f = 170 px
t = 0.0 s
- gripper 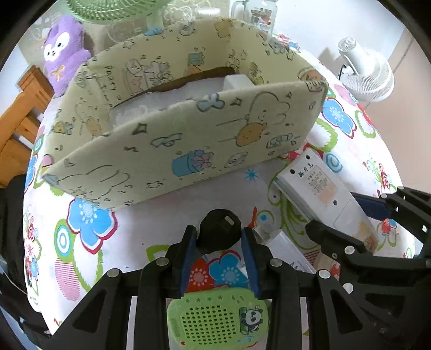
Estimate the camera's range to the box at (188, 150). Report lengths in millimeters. Approximately 92 mm.
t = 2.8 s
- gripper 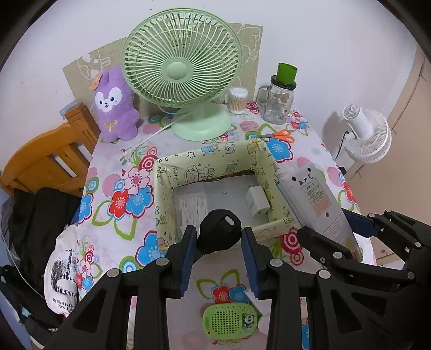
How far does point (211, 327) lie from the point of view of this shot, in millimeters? Approximately 203 mm.
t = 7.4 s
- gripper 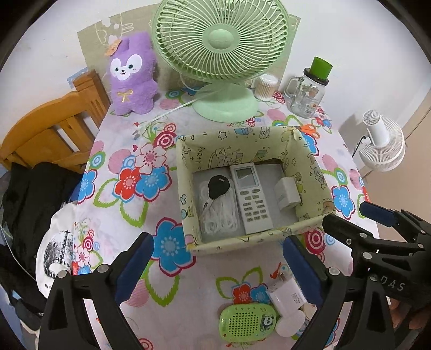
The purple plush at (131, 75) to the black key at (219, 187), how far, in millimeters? Approximately 330 mm.
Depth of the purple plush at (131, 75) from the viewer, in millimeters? Approximately 279 mm.
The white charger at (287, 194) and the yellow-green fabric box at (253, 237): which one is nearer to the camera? The yellow-green fabric box.
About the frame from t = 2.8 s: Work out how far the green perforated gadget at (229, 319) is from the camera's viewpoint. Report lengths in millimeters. Approximately 213 mm.
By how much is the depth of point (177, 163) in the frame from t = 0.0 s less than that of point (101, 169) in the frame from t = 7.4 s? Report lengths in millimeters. 198 mm.
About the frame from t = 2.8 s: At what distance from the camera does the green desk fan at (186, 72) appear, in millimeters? Approximately 218 mm.
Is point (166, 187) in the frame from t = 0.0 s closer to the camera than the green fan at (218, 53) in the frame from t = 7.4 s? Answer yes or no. Yes.
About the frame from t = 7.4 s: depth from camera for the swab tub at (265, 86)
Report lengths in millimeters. Approximately 375 mm.
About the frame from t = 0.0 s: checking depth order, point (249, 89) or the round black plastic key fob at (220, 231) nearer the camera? Point (249, 89).
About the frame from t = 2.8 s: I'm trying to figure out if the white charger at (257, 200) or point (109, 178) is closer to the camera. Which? The white charger at (257, 200).
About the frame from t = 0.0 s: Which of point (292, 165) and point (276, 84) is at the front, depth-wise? Point (276, 84).
